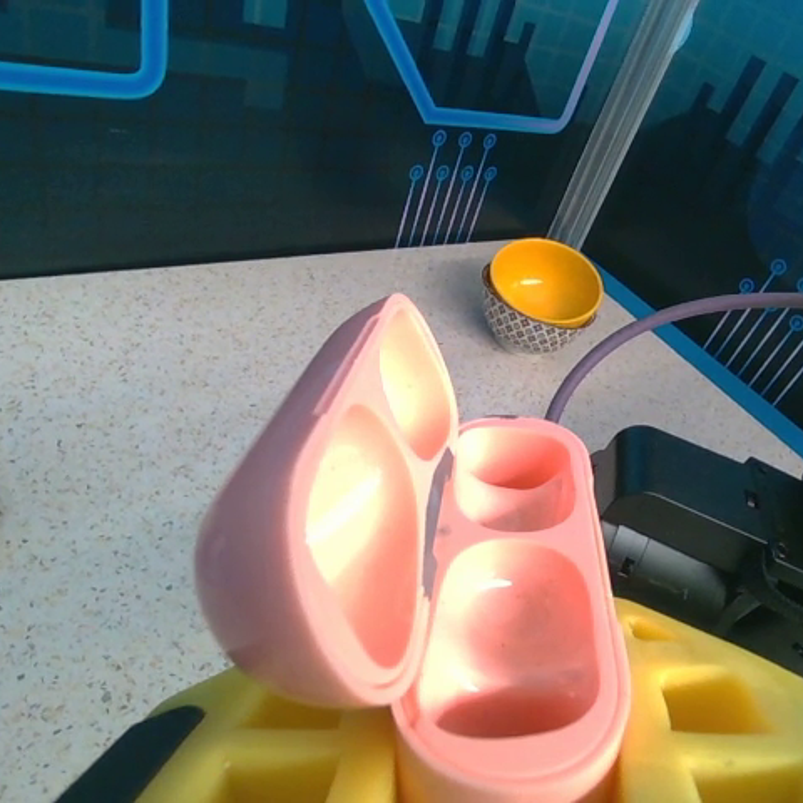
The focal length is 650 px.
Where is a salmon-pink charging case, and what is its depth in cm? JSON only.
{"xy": [398, 556], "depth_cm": 6.6}
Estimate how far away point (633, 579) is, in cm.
21.2
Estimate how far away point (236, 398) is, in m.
0.481
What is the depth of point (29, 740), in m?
0.287
